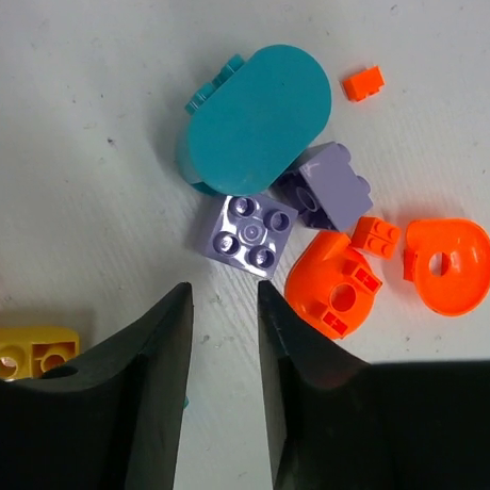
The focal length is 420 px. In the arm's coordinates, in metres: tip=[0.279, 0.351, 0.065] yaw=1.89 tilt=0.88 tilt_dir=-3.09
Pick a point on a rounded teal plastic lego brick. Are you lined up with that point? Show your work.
Rounded teal plastic lego brick: at (266, 107)
Spot straight below the gripper: (202, 278)
Error right in the image ≈ 0.018 m
Error up in the image ≈ 0.066 m
Image right, in the arm's axes = (cos(yaw), sin(yaw)) = (cos(1.89), sin(1.89)) = (-0.314, 0.949)
Image up, in the arm's axes = (-sin(yaw), cos(yaw)) = (-0.949, -0.314)
Move = error right * image right + error up * image up = 0.018 * (-0.314, 0.949) + 0.066 * (-0.949, -0.314) = (-0.068, -0.004) m
Target = tip + move = (0.279, 0.351) + (-0.068, -0.004) = (0.211, 0.347) m
Length of the move = sqrt((-0.068)^2 + (-0.004)^2) = 0.068 m
Lined up (within 0.02 m)? 0.068 >= 0.02, so no
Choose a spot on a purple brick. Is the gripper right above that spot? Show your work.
Purple brick: at (321, 185)
Spot straight below the gripper: (202, 278)
Error right in the image ≈ 0.040 m
Error up in the image ≈ 0.038 m
Image right, in the arm's axes = (cos(yaw), sin(yaw)) = (cos(1.89), sin(1.89)) = (-0.314, 0.949)
Image up, in the arm's axes = (-sin(yaw), cos(yaw)) = (-0.949, -0.314)
Move = error right * image right + error up * image up = 0.040 * (-0.314, 0.949) + 0.038 * (-0.949, -0.314) = (-0.049, 0.026) m
Target = tip + move = (0.279, 0.351) + (-0.049, 0.026) = (0.230, 0.377) m
Length of the move = sqrt((-0.049)^2 + 0.026^2) = 0.055 m
Lined up (within 0.02 m)? 0.055 >= 0.02, so no
